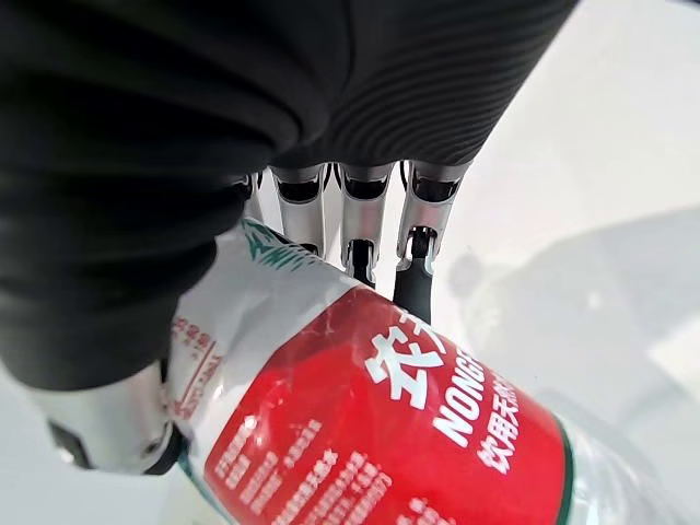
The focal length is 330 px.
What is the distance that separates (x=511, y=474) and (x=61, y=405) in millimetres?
95

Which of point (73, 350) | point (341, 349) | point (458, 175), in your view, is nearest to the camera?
point (73, 350)

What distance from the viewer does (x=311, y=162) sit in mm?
85

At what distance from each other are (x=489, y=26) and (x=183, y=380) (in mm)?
92

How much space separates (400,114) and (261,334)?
0.189 feet

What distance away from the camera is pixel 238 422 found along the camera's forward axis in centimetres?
7.5

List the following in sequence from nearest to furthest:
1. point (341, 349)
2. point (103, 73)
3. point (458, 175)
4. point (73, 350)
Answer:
1. point (103, 73)
2. point (73, 350)
3. point (341, 349)
4. point (458, 175)

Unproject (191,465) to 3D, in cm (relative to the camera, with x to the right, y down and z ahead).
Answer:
(-3.6, 4.6, 8.0)

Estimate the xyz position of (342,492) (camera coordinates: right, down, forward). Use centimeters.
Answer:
(0.1, 4.5, 6.8)

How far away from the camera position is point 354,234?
0.142 meters

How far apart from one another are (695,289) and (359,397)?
0.166 meters

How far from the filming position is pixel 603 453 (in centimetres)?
8.1

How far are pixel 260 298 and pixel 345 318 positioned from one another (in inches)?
0.88

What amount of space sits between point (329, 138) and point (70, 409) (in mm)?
79

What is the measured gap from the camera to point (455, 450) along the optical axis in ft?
0.230

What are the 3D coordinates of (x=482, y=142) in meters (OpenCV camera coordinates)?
(0.036, -0.033, 0.082)

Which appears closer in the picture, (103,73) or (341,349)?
(103,73)

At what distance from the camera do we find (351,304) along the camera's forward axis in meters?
0.088

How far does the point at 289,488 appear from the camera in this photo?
70 mm

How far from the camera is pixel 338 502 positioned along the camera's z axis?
68 mm

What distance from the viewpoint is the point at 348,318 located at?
85 mm

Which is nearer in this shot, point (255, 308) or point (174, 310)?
point (174, 310)

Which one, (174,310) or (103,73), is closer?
(103,73)
